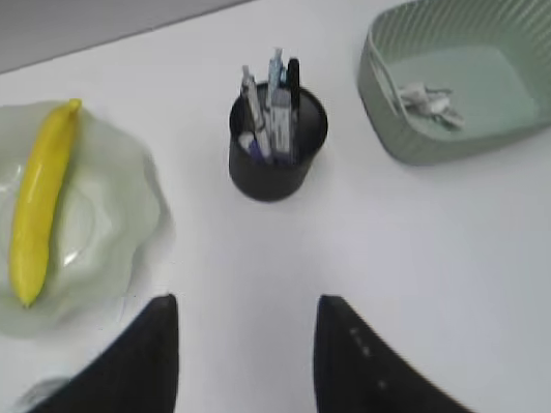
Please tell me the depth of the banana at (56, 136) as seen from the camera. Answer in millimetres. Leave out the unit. 443
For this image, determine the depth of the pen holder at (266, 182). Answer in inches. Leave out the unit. 17.4
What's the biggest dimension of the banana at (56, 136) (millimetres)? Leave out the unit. 170
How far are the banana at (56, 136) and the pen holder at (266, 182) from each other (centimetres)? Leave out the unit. 18.6
